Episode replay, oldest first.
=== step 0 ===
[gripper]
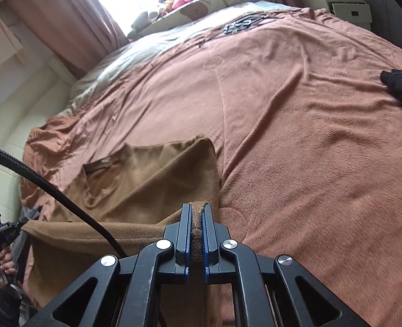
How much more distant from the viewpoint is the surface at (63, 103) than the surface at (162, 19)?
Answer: 0.179 meters
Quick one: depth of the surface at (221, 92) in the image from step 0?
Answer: 0.352 meters
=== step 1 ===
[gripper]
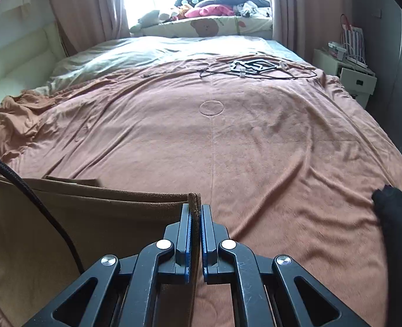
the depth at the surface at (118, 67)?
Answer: 0.716 meters
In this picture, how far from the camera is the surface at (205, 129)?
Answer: 0.330 meters
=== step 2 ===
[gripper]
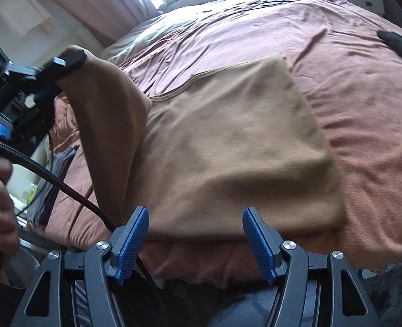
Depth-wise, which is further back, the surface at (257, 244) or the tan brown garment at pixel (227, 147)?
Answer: the tan brown garment at pixel (227, 147)
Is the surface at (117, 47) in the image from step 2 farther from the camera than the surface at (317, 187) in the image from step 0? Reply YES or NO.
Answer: YES
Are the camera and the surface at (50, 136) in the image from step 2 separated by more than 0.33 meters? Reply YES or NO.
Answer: YES
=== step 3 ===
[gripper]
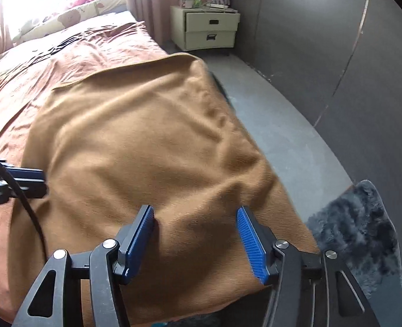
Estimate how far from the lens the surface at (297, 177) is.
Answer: 0.776 meters
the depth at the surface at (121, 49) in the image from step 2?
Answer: 1.072 meters
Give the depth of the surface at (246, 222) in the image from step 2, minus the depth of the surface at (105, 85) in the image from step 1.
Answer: -0.496 meters
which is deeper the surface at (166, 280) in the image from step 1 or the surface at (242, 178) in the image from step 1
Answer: the surface at (242, 178) in the image from step 1
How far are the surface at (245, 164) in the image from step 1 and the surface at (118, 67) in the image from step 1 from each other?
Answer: 0.775 meters
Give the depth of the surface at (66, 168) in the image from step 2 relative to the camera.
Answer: 0.572 meters
